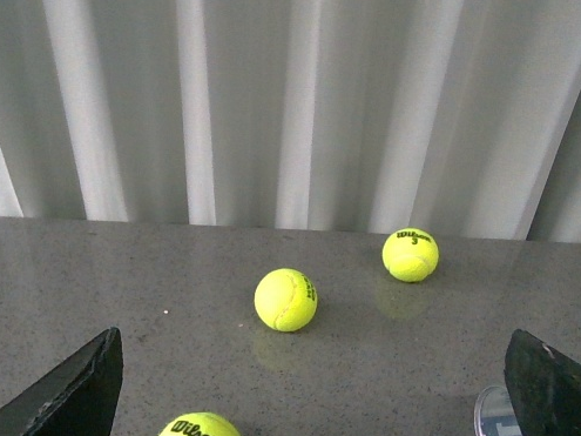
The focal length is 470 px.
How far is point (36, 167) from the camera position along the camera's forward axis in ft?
2.189

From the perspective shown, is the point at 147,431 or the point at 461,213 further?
the point at 461,213

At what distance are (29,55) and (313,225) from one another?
1.463 feet

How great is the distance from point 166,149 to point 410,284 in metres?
0.387

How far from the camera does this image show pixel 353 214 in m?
0.738

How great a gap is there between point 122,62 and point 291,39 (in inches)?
8.49

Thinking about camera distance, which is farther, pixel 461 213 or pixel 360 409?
pixel 461 213

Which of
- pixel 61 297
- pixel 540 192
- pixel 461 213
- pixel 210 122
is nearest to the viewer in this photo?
pixel 61 297

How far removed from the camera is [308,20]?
56.7cm

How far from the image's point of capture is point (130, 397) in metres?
0.405

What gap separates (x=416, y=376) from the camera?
46.1 centimetres

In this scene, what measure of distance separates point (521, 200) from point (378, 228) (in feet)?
0.680

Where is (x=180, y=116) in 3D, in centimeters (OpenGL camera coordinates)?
(-15.0, 13.6, -63.7)

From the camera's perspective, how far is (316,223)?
28.24 inches

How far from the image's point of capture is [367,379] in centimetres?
45.2

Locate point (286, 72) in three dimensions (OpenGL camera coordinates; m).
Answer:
(-0.005, 0.185, -0.611)

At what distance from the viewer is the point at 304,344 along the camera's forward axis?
1.602 ft

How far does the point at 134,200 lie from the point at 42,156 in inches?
5.61

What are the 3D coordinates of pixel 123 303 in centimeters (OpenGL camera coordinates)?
(-19.1, -9.8, -52.2)

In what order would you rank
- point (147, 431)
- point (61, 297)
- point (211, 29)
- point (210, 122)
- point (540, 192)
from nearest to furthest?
point (147, 431) → point (61, 297) → point (211, 29) → point (210, 122) → point (540, 192)

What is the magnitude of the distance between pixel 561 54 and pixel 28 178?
72.6 centimetres

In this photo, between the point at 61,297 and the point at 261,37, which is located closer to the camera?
the point at 61,297

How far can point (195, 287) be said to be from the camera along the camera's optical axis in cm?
56.1
